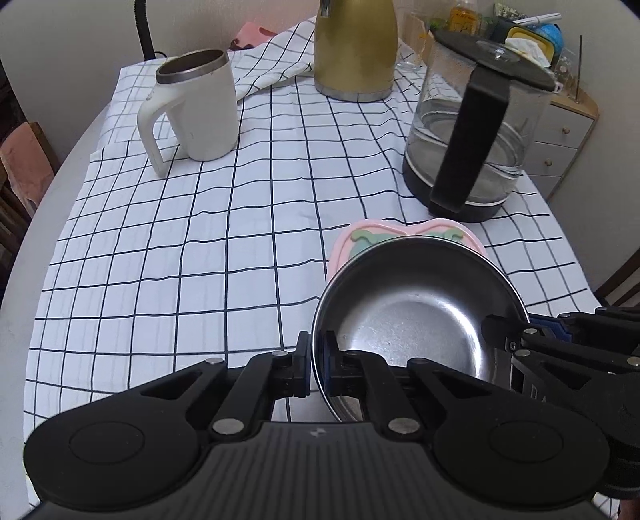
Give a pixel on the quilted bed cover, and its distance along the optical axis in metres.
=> I don't see any quilted bed cover in this image.
Estimate the real-world distance between the checked cloth at column 200, row 248 and the spot at pixel column 548, row 156.
=> Taking depth into account, the checked cloth at column 200, row 248 and the spot at pixel column 548, row 156 are 0.980 meters apart.
